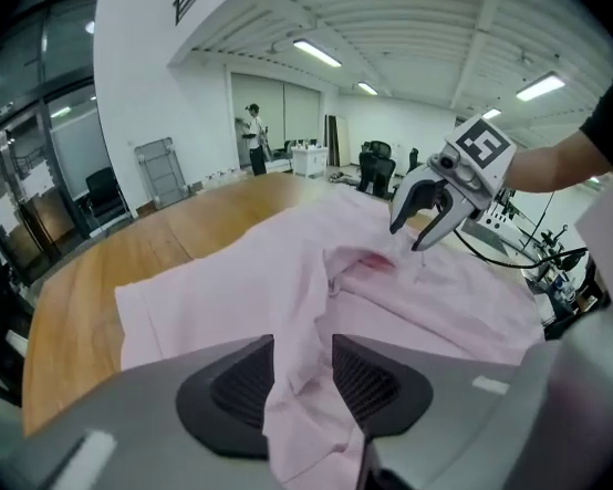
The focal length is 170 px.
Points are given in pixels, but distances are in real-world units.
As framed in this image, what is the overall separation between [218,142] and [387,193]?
3283 millimetres

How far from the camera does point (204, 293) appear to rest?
0.18 m

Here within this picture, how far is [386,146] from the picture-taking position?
1.85 m

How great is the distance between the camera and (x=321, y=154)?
4237 millimetres

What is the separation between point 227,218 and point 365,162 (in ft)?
7.40

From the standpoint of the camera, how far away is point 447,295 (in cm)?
20.6

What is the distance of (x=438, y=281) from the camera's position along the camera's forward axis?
22.9 cm

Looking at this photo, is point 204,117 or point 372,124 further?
point 372,124

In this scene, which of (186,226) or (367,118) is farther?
(367,118)

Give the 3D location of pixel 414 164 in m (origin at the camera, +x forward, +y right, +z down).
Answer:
(4.024, 3.006, -2.285)

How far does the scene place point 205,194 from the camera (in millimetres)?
529

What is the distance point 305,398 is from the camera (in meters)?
0.12

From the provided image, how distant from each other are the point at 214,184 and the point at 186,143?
95.8 cm

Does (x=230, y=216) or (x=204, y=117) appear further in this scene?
(x=204, y=117)

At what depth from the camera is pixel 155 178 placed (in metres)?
2.12

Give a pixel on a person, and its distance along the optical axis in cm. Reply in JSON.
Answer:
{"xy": [255, 136], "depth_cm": 310.6}

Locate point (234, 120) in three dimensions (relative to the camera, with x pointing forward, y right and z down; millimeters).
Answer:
(2909, -1486, -2655)

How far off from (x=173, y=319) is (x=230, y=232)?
0.703 feet
